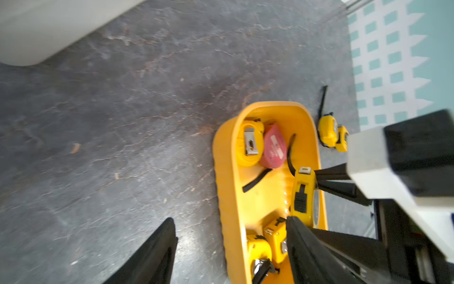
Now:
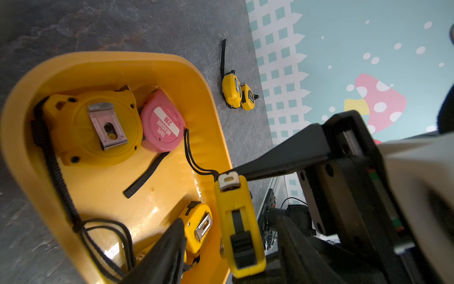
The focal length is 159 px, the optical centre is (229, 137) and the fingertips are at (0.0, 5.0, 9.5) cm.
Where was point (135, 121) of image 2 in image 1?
[261, 142]
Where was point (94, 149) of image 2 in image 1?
[242, 153]
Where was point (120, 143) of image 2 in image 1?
[254, 153]
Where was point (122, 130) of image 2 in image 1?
[256, 146]
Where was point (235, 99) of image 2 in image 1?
[331, 138]
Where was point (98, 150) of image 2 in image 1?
[244, 154]
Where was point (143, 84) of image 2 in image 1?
[268, 119]
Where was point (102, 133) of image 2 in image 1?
[247, 145]
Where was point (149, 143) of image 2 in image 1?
[264, 158]
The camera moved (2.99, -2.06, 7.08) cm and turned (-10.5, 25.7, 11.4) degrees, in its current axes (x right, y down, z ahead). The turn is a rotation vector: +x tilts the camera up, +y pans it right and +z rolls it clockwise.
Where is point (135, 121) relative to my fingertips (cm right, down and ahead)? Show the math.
Match in image 1: (261, 142)
Lens distortion: small
Without the rotation = (261, 142) rotated by (10.5, -25.7, -11.4) degrees = (186, 113)
Shift in x = 186 - 135 = 51 px
Pixels from centre = 186 - 229 = -43 px
Depth = (focal length * move right - pixels from centre * move ahead) / shift = (159 * 2.99 - (-43) * 7.08) / 51 = (475.41 - (-304.44)) / 51 = 779.85 / 51 = 15.3 cm
Right of the camera = (x - centre x) * depth / focal length = (135 - 229) * 15.3 / 159 = -9.0 cm
Down from the camera = (y - centre y) * depth / focal length = (121 - 137) * 15.3 / 159 = -1.5 cm
Offset = (right, down, depth) - fingertips = (-9.0, -1.5, 15.3) - (0.0, 5.0, 9.5) = (-9.0, -6.5, 5.8) cm
Would the fingertips close on that exact spot? no
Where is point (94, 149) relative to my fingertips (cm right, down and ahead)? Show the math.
Match in image 1: (242, 153)
Lens distortion: small
Without the rotation = (242, 153) rotated by (10.5, -25.7, -11.4) degrees = (168, 128)
Shift in x = 168 - 94 = 74 px
Pixels from centre = 168 - 229 = -61 px
Depth = (focal length * move right - pixels from centre * move ahead) / shift = (159 * 2.99 - (-61) * 7.08) / 74 = (475.41 - (-431.88)) / 74 = 907.29 / 74 = 12.3 cm
Right of the camera = (x - centre x) * depth / focal length = (94 - 229) * 12.3 / 159 = -10.4 cm
Down from the camera = (y - centre y) * depth / focal length = (149 - 137) * 12.3 / 159 = 0.9 cm
Offset = (right, down, depth) - fingertips = (-10.4, 0.9, 12.3) - (0.0, 5.0, 9.5) = (-10.4, -4.1, 2.8) cm
Would the fingertips close on that exact spot? no
